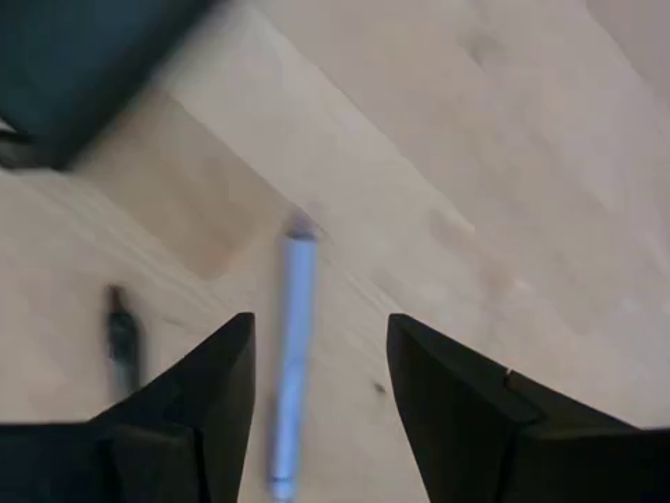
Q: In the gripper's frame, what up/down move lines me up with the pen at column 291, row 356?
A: You'd move 6 cm down.
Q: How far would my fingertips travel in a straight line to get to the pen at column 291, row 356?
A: 10 cm in a straight line.
